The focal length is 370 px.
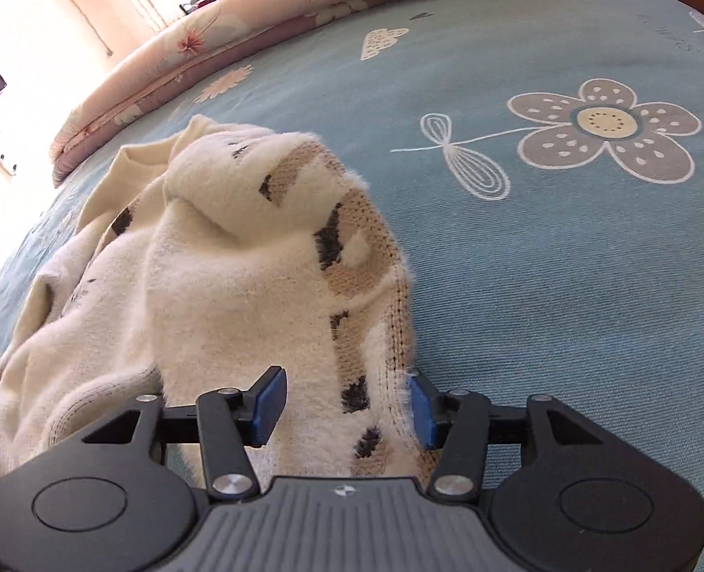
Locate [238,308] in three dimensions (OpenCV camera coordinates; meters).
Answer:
(-0.050, 0.010, 0.161)

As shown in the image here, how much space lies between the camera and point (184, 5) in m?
0.867

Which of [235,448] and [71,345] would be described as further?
[71,345]

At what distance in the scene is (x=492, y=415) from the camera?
8.2 centimetres

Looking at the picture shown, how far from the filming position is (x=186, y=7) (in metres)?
0.866

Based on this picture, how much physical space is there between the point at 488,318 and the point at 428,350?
32 millimetres

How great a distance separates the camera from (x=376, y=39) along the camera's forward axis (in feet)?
1.515

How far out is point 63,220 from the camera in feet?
2.200

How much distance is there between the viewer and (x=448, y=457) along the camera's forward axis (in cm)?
6.5

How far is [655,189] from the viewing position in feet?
0.526

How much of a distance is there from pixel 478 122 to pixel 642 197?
0.140 meters

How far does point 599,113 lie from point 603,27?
8.63 inches

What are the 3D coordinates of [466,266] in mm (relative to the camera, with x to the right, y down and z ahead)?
(60, -10, 190)

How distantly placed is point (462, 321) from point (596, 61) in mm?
305

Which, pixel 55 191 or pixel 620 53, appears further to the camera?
pixel 55 191

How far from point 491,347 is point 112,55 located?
2.973 m

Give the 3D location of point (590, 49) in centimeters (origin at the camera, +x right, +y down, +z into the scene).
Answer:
(24.4, -24.1, 26.7)

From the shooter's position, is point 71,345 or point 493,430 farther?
point 71,345

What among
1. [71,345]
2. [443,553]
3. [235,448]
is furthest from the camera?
[71,345]

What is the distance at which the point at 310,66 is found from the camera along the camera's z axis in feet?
1.625

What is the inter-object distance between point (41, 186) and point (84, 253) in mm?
1857

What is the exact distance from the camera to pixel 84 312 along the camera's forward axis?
263mm

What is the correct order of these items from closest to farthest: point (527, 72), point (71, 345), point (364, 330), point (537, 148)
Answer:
point (364, 330) → point (537, 148) → point (71, 345) → point (527, 72)
